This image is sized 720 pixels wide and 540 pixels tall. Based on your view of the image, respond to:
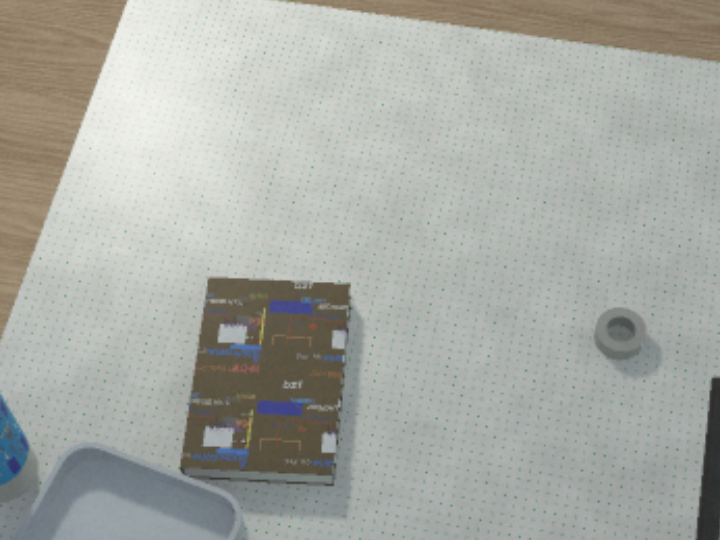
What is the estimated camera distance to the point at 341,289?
4.889 ft

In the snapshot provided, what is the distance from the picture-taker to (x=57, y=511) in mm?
1386

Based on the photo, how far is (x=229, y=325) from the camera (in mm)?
1471

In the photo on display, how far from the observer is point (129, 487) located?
139.8 cm

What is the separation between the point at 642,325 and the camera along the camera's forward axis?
4.799 ft

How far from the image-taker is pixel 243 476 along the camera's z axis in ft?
4.579

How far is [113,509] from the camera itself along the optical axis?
138.5 centimetres

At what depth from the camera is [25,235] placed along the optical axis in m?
2.521

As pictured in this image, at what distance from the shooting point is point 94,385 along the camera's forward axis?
146.7cm
